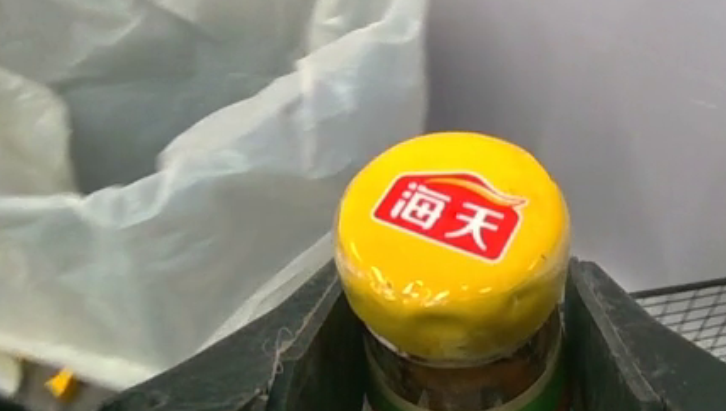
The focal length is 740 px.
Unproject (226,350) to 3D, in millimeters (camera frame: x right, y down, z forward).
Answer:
(-17, 18, 98)

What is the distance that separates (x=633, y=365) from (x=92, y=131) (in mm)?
511

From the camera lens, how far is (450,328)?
0.320 ft

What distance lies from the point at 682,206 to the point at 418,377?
1.422 feet

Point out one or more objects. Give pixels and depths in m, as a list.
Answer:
- sauce bottle (455, 223): 0.101 m

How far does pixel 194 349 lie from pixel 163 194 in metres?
0.09

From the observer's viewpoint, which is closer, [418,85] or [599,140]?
[418,85]

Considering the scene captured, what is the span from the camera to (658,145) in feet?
1.52

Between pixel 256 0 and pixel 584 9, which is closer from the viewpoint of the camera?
pixel 584 9

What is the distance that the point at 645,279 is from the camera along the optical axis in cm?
56.1

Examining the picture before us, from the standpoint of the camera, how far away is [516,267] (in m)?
0.10

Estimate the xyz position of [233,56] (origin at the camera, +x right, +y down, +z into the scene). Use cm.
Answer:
(-8.8, -10.4, 53.3)

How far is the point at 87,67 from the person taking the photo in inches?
20.48

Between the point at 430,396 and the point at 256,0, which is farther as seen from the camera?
the point at 256,0

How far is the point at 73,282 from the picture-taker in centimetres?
32.7

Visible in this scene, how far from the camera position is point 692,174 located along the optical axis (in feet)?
1.50

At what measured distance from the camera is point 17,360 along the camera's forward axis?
0.45 metres

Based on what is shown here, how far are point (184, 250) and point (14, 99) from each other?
8.27 inches
